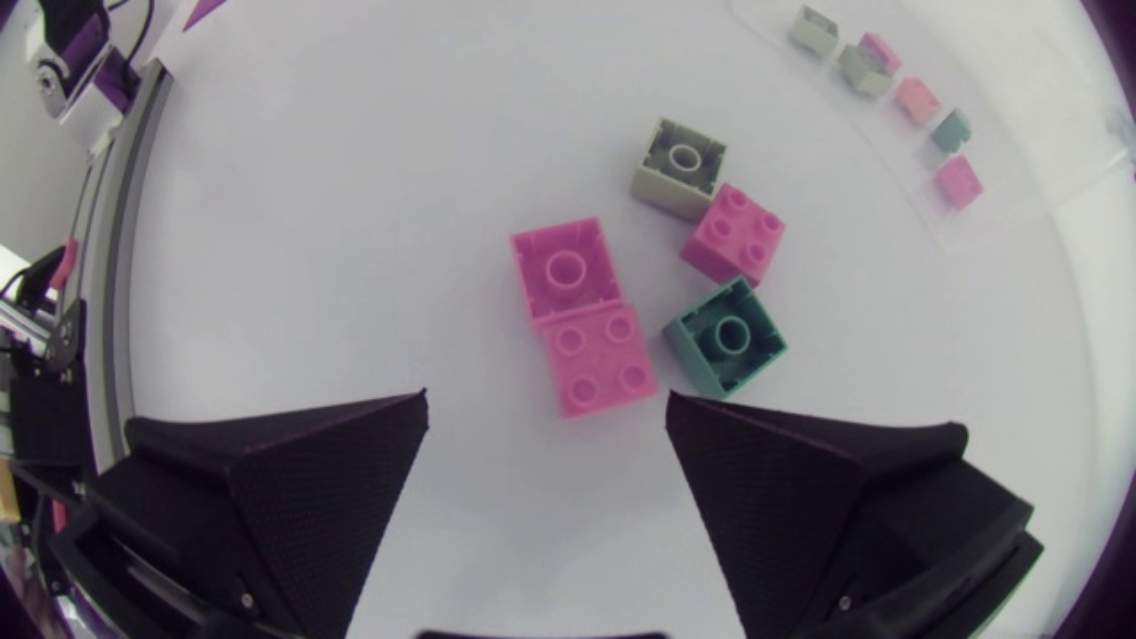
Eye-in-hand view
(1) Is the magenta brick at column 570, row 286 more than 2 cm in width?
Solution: yes
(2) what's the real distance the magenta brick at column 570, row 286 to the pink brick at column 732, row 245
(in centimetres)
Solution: around 6.4 cm
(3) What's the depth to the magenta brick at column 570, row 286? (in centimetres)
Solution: around 12.9 cm
